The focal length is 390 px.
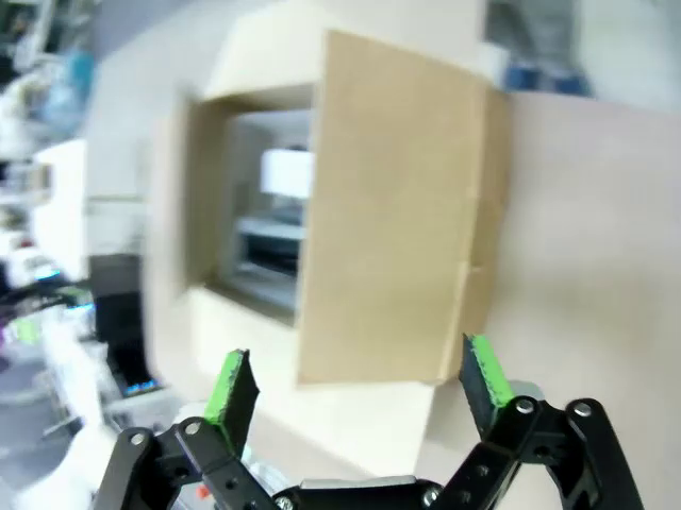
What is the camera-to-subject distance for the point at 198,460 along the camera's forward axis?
0.290 feet

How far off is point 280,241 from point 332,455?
330 millimetres

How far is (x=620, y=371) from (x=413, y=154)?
27.6cm

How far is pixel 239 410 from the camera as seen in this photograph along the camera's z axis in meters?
0.12

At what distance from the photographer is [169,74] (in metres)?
2.15

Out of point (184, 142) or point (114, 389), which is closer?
point (184, 142)

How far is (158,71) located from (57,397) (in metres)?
4.06

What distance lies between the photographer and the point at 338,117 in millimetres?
244

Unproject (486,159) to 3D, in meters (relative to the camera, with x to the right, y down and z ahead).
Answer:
(0.115, -0.082, 0.286)

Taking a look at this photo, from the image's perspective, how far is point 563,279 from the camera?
319 mm

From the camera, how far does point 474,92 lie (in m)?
0.26

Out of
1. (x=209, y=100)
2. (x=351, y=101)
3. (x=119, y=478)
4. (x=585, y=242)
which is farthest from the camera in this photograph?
(x=209, y=100)

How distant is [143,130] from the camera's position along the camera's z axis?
2388 millimetres

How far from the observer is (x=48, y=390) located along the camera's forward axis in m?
4.01

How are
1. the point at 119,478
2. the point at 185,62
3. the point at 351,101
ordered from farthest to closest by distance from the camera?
1. the point at 185,62
2. the point at 351,101
3. the point at 119,478

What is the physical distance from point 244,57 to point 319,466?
0.58 metres

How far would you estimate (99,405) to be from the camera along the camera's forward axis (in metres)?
1.48

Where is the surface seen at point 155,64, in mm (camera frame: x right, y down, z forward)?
(-1316, -1406, 2262)

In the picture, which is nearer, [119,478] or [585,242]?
[119,478]

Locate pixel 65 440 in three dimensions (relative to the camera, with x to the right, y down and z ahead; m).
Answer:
(-3.194, 2.059, 3.296)

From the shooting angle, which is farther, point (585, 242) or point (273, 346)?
point (273, 346)

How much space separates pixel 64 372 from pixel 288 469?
2.04 m

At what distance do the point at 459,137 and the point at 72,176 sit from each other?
1699mm
